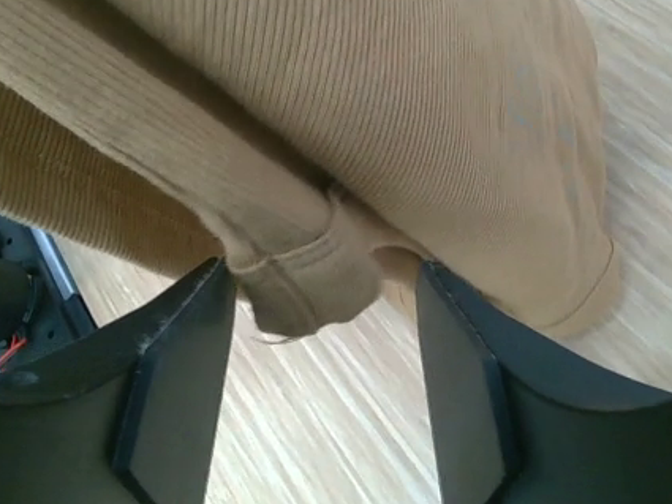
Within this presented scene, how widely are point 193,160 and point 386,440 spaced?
26.2cm

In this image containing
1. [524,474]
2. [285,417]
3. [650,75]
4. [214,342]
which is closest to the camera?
[524,474]

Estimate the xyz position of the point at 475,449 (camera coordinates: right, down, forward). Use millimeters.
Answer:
(20, 28, 90)

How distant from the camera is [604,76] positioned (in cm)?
32.6

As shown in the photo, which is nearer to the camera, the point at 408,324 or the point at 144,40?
the point at 144,40

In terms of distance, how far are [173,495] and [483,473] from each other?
0.153 feet

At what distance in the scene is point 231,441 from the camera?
0.38 meters

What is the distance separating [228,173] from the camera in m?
0.11

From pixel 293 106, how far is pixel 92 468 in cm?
6.7

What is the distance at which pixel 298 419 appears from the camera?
36.1 centimetres

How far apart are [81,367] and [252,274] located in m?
0.05

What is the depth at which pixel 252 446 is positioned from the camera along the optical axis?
0.37 metres

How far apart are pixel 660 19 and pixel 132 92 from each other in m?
0.32

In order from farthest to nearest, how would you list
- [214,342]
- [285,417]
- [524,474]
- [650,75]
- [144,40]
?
[285,417] > [650,75] > [214,342] > [144,40] > [524,474]

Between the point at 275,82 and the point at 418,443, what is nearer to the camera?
the point at 275,82

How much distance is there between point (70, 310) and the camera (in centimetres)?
45.3

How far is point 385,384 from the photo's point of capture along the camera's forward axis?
0.34 meters

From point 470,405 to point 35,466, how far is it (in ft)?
0.19

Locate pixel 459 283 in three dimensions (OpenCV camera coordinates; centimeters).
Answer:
(2.5, 0.6, 12.9)

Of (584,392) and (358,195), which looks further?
(358,195)

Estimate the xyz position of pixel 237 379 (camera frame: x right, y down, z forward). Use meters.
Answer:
(-0.060, 0.078, 0.385)

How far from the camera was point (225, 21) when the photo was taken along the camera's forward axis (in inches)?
3.74

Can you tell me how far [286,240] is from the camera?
4.92 inches
